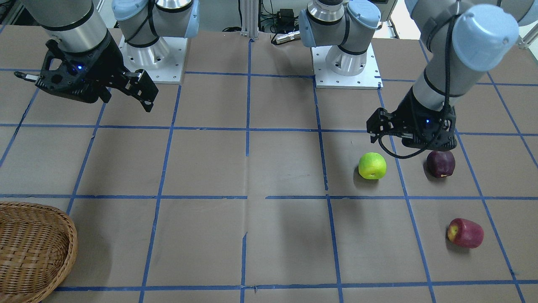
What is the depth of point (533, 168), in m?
0.944
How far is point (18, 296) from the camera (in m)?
0.677
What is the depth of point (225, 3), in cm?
235.9
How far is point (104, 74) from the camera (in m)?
0.473
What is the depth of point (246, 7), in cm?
109.0
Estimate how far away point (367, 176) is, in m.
0.883
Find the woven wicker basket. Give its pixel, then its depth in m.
(39, 243), 0.743 m
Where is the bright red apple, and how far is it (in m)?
(465, 232), 0.762 m
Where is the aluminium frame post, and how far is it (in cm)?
(249, 7), 109.0 cm
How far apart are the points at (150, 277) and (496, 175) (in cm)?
106.4
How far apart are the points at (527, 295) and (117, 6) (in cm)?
138.8
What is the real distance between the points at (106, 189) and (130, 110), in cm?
28.9
